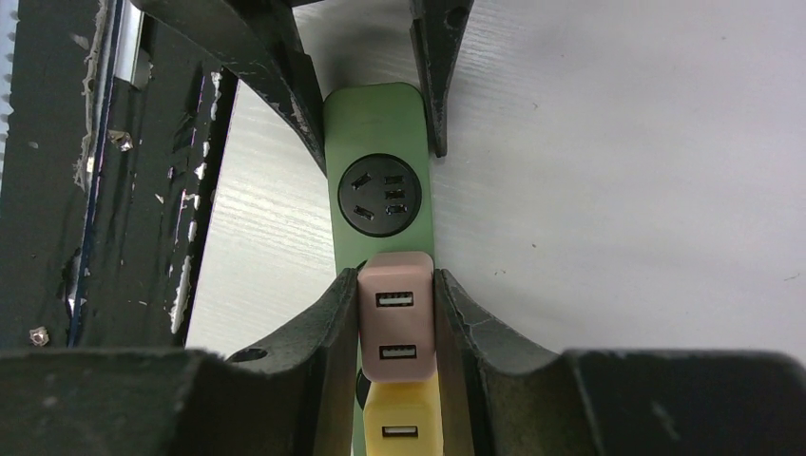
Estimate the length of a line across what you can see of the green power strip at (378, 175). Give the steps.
Actual size ≈ 4.5 cm
Edge pixels: (327, 180), (429, 171)
Size in pixels = √((429 − 327)² + (180 − 171)²) = 102 px
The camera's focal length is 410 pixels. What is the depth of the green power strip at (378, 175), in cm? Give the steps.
Depth = focal length × actual size ÷ size in pixels = 410 × 4.5 ÷ 102 = 18.1 cm
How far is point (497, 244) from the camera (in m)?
0.21
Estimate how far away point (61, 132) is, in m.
0.22
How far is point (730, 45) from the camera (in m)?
0.19
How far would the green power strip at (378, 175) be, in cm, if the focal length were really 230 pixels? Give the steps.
Depth = focal length × actual size ÷ size in pixels = 230 × 4.5 ÷ 102 = 10.1 cm
